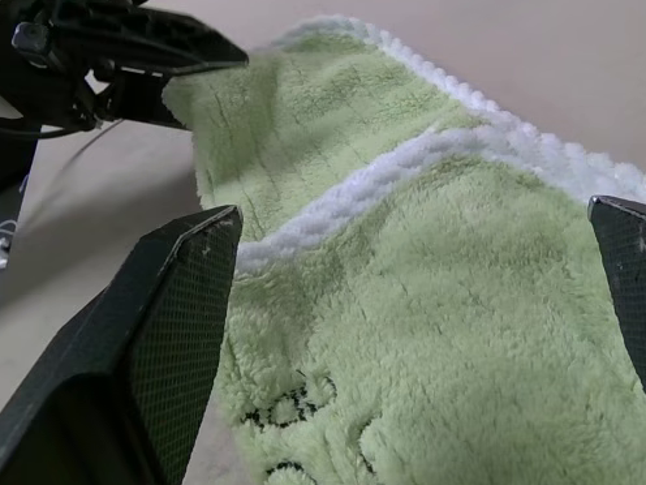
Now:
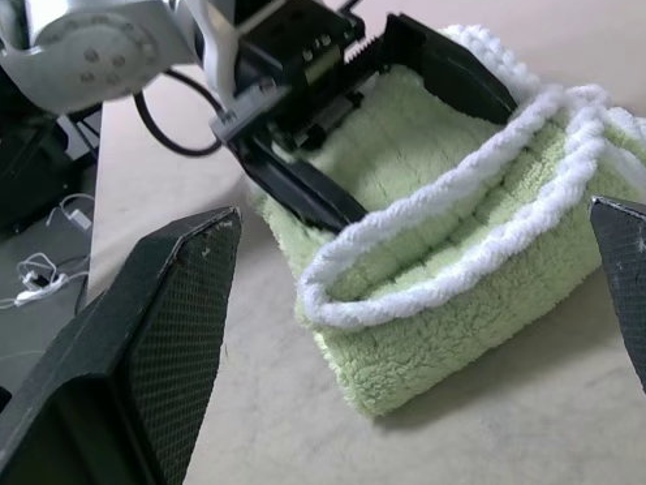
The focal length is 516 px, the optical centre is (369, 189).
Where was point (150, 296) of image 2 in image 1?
on the gripper
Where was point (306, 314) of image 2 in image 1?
hidden
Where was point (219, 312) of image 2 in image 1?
on the gripper
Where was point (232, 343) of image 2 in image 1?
hidden
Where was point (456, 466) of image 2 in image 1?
out of view
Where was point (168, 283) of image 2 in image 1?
on the gripper
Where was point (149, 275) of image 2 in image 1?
on the gripper
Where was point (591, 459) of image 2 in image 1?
out of view
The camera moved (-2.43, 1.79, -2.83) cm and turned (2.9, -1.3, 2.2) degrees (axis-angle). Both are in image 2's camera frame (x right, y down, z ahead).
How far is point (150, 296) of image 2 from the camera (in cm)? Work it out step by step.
Same point in image 1: it moves with the camera, so can't triangulate
Depth by eye ≈ 6.5 cm
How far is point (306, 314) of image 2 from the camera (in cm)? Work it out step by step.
Same point in image 1: hidden, so can't triangulate
Depth by eye ≈ 15.1 cm
